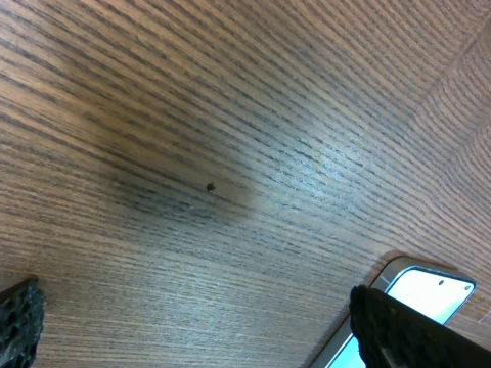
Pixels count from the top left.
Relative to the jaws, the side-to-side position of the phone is 4.5 in right.
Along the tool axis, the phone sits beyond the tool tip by 2.1 in.
